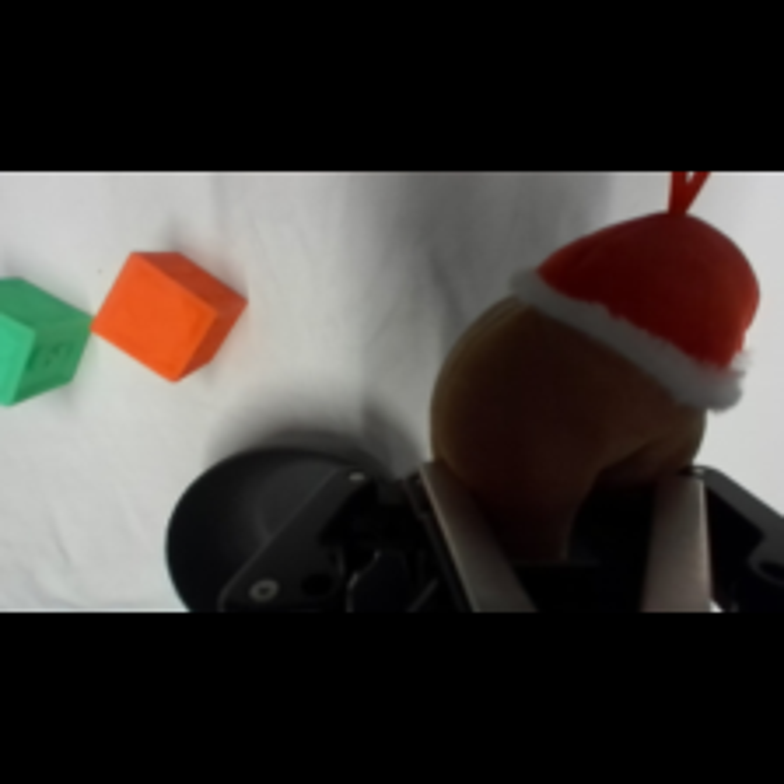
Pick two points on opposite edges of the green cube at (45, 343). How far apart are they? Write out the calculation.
Physical span ≈ 6.4 cm
Endpoints: (45, 292), (45, 390)
Apparent span = 390 - 292 = 98 px
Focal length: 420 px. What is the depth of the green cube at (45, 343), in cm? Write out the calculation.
Distance from the camera = focal length * physical span / apparent span = 420 * 6.4 / 98 = 27.4 cm
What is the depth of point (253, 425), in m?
0.312
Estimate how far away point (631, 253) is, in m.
0.099
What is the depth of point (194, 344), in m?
0.245
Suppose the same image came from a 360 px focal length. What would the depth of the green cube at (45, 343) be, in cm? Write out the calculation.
Distance from the camera = focal length * physical span / apparent span = 360 * 6.4 / 98 = 23.5 cm
